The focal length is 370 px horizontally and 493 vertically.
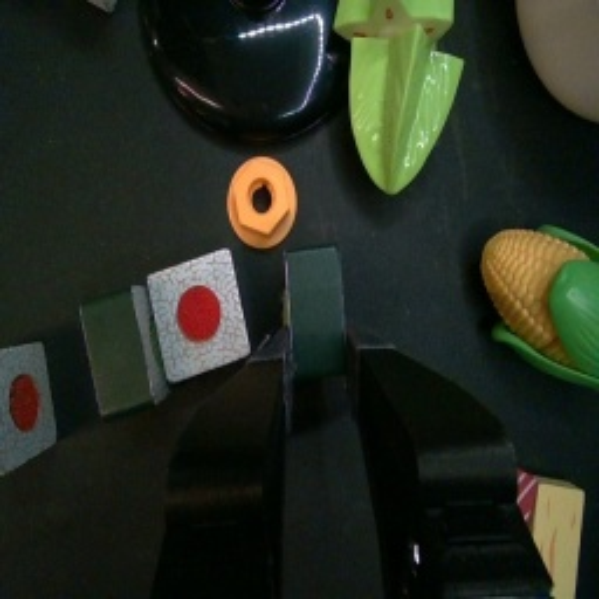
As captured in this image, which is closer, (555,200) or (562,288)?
(562,288)

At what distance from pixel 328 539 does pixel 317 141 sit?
0.145 meters

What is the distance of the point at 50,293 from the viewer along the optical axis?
171 millimetres

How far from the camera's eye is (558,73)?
0.575ft

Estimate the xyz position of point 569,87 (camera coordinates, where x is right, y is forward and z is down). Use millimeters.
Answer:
(129, 175, -76)

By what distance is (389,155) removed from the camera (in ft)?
0.537

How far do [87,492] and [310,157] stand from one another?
159mm

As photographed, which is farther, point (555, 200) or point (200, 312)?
point (555, 200)

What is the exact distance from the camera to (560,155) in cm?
19.4

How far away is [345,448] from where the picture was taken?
17.7cm

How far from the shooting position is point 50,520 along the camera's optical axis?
0.548 ft

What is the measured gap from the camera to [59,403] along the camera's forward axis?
169mm

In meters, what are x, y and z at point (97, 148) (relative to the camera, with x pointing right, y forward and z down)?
(-0.098, 0.175, -0.054)

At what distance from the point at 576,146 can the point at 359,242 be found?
0.126 meters

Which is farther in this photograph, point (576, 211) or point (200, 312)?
point (576, 211)

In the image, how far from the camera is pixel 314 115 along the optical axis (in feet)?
0.582

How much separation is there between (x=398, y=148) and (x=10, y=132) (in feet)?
0.597

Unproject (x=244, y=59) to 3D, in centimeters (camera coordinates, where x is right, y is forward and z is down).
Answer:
(-2.7, 17.3, -8.5)

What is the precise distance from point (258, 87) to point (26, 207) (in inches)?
4.62

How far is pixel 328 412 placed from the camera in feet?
0.582

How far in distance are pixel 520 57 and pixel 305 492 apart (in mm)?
203
